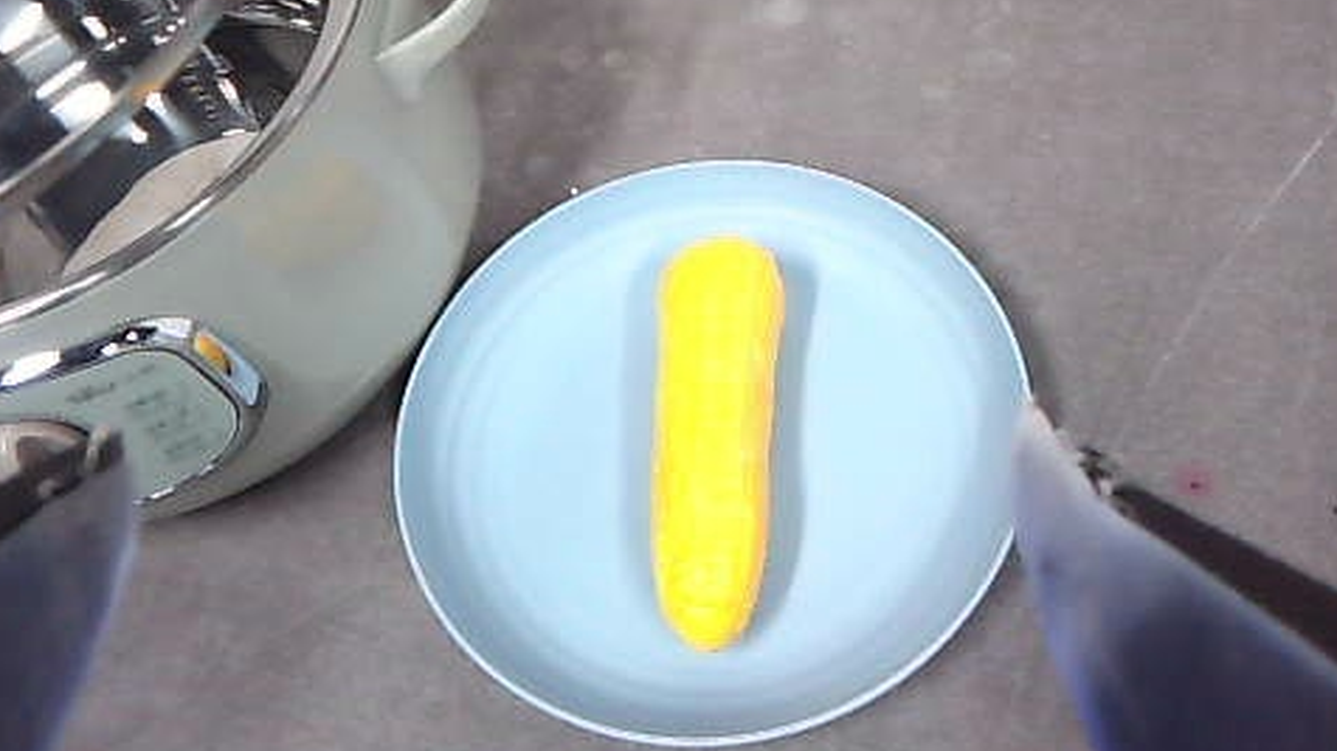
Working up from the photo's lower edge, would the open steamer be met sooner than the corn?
no

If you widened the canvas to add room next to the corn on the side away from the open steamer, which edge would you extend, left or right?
right

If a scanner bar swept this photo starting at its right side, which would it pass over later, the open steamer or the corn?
the open steamer

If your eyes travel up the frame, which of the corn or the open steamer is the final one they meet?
the open steamer

